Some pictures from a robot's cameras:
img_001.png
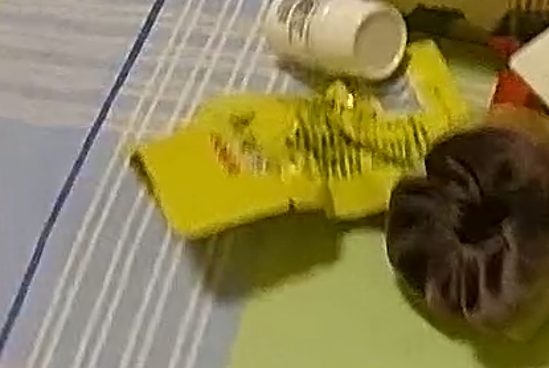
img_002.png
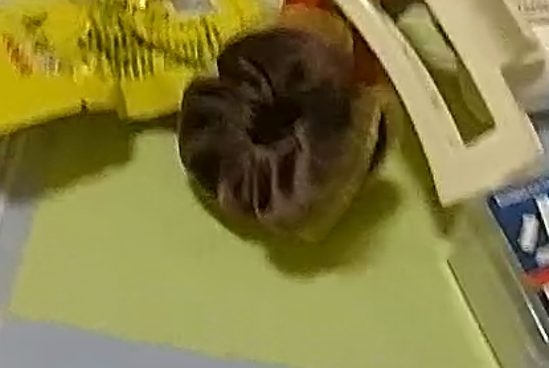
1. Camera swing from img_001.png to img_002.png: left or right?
right
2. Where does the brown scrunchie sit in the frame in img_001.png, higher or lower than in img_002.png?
lower
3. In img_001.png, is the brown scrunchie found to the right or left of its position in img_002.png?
right
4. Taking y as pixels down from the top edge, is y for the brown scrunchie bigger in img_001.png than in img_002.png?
yes
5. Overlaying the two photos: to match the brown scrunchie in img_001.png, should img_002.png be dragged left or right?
right
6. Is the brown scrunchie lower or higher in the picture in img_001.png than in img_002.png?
lower
